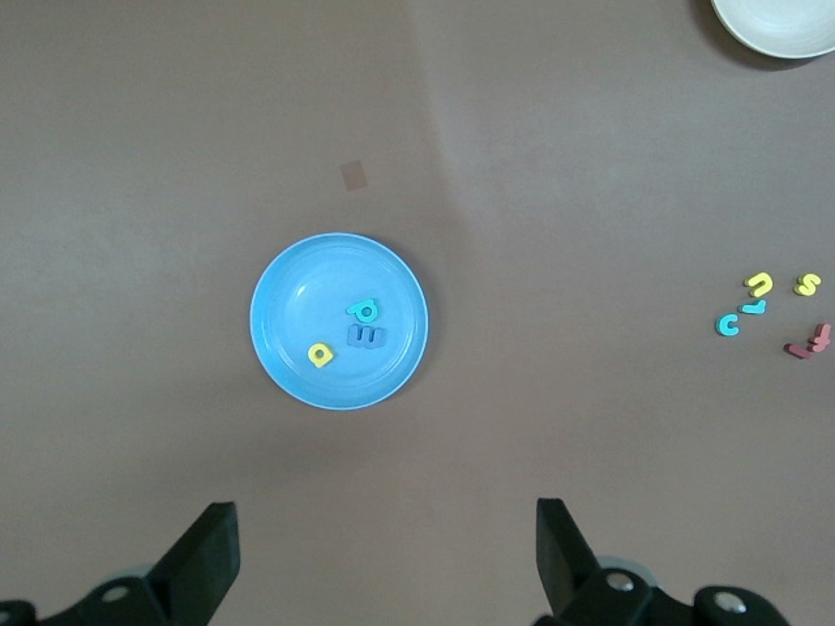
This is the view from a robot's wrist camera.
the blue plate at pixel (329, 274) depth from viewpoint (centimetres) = 57.0
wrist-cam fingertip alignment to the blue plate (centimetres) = left: 9.4 / up: 7.6
